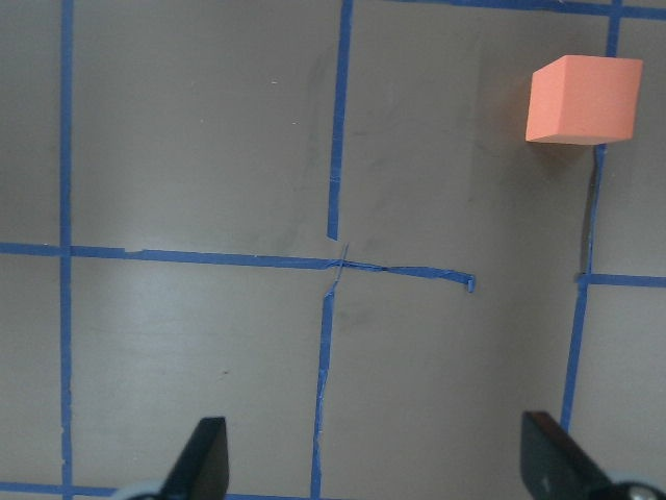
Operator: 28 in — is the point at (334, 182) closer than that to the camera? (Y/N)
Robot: Y
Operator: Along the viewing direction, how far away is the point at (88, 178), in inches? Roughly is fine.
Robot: 17 in
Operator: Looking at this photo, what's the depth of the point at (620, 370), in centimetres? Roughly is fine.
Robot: 46 cm
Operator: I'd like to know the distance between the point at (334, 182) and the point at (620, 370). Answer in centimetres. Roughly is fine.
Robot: 33 cm
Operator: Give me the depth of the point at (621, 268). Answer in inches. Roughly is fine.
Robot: 18 in
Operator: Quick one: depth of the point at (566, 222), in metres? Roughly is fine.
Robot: 0.44 m
